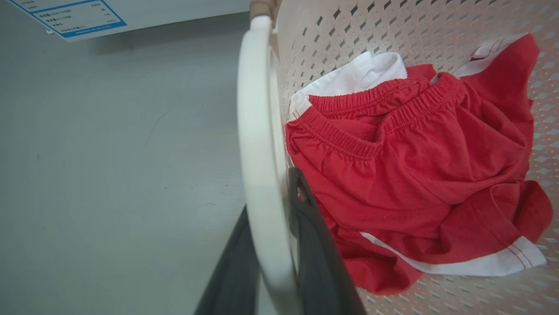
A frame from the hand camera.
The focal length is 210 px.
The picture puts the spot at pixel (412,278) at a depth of 15.9 cm.
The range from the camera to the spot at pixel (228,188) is 22.7 cm.
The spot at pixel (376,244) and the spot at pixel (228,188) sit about 15.2 cm from each other.
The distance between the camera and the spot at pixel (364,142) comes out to 16.2 cm.
